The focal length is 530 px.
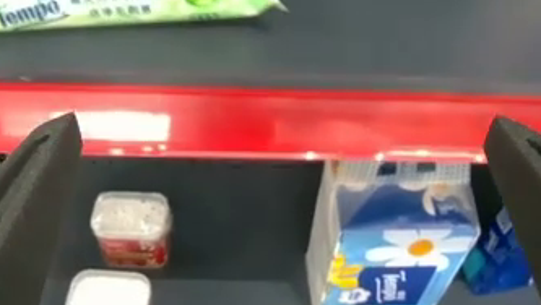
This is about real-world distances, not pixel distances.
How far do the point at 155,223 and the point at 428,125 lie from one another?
41.1 centimetres

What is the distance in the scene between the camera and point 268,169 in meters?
0.80

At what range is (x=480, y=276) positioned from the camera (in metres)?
0.68

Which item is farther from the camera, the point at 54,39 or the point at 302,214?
the point at 302,214

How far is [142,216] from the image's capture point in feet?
2.09

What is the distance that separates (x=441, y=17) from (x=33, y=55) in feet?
0.83

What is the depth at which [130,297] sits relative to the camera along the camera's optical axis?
56.6 centimetres

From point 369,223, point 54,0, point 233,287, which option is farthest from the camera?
point 233,287

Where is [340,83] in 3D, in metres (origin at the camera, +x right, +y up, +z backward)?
(0.039, 0.038, -0.302)

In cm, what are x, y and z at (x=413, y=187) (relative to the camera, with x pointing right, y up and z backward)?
(14.0, -3.4, -53.1)

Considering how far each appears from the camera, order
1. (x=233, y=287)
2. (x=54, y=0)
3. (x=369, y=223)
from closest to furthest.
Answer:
(x=54, y=0) → (x=369, y=223) → (x=233, y=287)

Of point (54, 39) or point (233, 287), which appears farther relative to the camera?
point (233, 287)

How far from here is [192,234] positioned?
2.364ft

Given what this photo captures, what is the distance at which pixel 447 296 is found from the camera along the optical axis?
0.69m

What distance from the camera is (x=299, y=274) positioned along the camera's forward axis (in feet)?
2.26

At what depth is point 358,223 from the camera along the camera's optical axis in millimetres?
506

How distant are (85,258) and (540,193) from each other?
26.10 inches

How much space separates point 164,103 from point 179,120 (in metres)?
0.01

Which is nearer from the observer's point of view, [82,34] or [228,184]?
[82,34]

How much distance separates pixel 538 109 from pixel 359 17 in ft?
0.39

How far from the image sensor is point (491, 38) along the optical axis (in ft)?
1.12

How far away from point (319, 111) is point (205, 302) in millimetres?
428

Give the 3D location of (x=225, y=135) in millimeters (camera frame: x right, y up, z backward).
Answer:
(-25, 9, -300)
